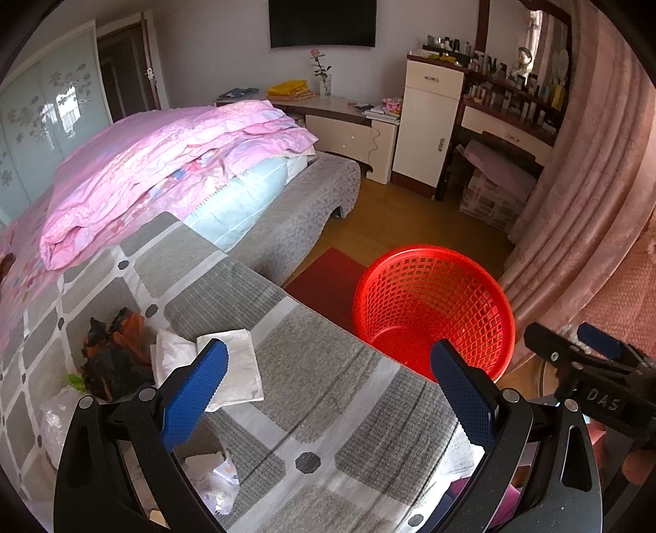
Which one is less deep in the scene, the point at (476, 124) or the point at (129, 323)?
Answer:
Pretty sure it's the point at (129, 323).
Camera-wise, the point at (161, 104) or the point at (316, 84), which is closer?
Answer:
The point at (316, 84) sits closer.
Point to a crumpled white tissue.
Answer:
(172, 359)
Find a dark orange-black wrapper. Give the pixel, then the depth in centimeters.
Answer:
(115, 349), 13.7 cm
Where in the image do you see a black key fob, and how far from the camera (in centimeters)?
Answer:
I don't see the black key fob anywhere in the frame.
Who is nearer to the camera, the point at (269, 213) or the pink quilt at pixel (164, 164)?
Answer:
It looks like the pink quilt at pixel (164, 164) is nearer.
